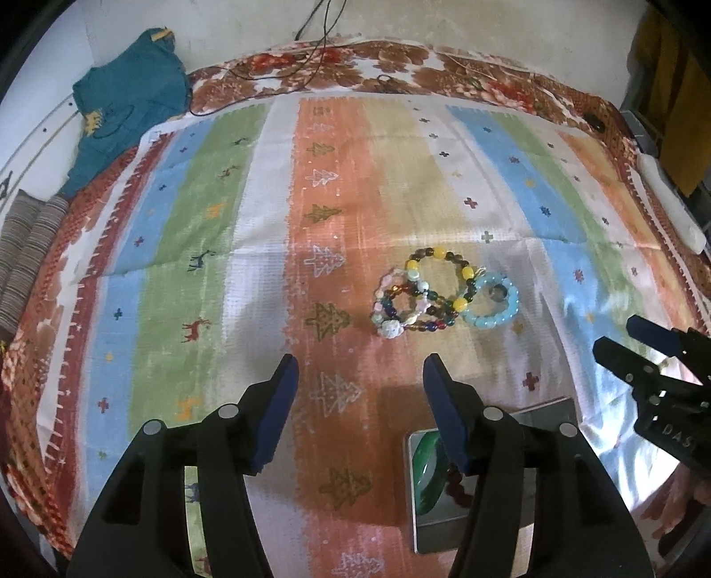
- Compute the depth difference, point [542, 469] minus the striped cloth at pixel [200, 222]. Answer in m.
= -0.244
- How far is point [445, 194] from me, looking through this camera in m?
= 0.330
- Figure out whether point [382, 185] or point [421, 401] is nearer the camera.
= point [421, 401]
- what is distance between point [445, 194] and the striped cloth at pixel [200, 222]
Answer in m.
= 0.320
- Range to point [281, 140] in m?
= 0.378
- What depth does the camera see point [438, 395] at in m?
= 0.096
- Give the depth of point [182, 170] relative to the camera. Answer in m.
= 0.357
